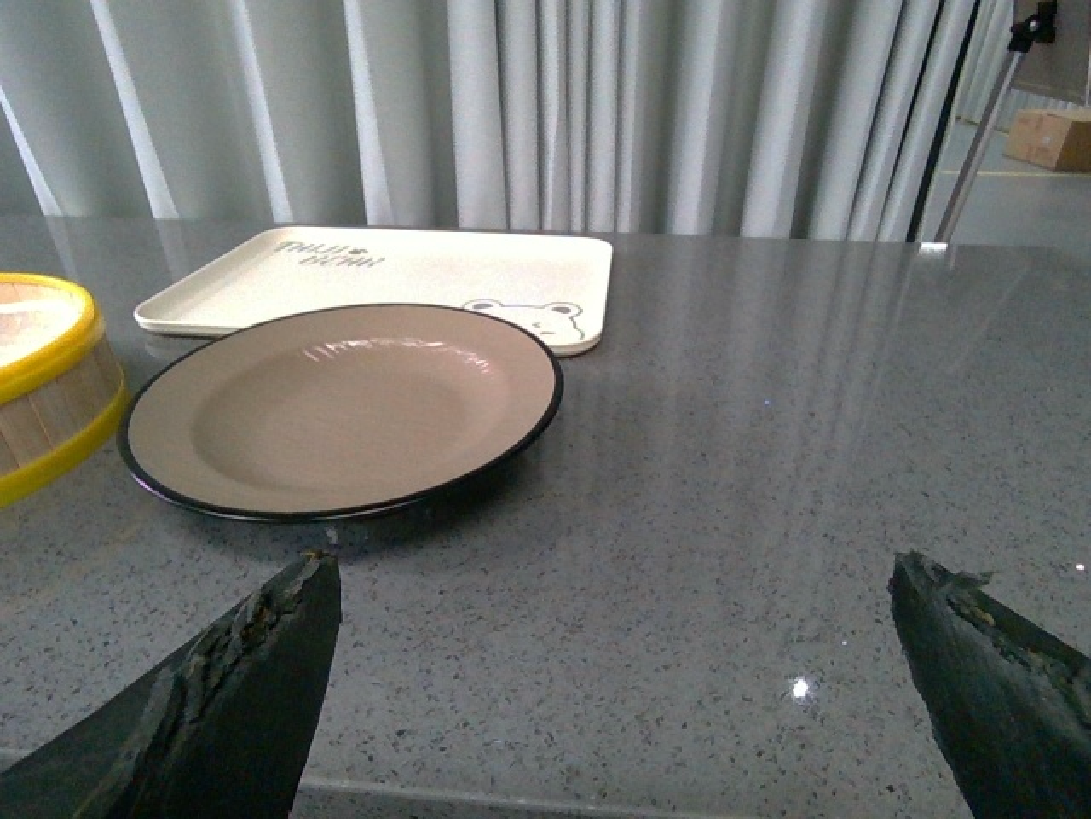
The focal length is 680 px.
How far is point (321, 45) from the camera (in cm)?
75.6
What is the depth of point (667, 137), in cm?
75.2
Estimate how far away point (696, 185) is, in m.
0.757
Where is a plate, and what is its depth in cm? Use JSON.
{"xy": [343, 410], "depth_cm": 39.4}
